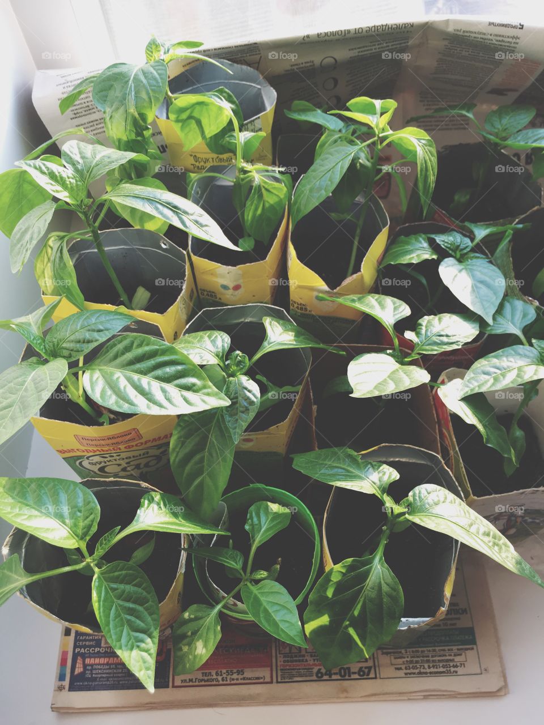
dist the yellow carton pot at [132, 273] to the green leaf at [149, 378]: 0.199m
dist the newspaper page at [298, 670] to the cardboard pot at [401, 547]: 0.110m
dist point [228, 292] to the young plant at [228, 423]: 0.146m
